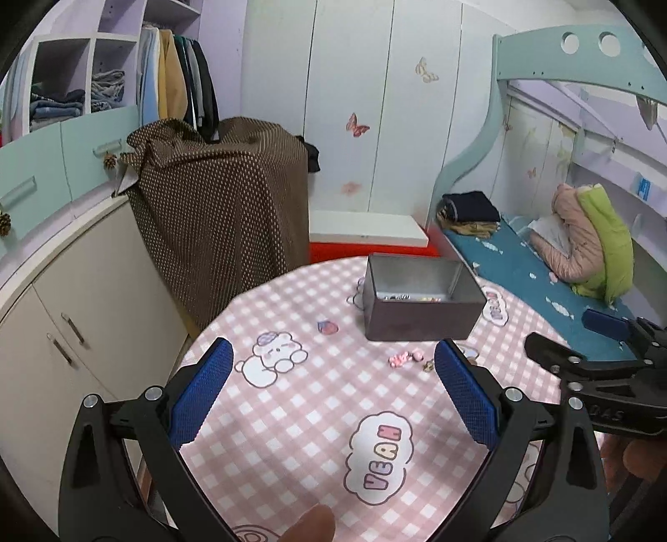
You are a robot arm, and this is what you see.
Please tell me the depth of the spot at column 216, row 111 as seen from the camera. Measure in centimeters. ~98 centimeters
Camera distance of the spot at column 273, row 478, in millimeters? ~158 millimeters
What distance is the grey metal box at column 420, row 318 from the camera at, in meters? ~0.28 meters
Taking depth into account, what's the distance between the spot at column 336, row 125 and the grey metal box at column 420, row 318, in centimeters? ~121 centimeters
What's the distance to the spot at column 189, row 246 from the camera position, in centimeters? ~72 centimeters
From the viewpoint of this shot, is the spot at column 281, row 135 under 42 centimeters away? no
